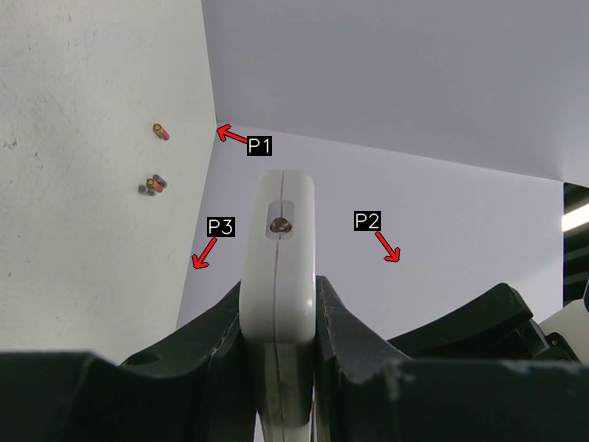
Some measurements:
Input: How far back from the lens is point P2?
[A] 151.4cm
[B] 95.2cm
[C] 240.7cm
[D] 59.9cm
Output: B
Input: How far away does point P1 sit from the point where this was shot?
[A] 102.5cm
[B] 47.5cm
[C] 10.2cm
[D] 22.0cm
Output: A
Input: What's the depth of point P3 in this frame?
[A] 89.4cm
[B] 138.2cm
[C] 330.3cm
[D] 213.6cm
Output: A
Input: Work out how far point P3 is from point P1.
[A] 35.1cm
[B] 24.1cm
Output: A
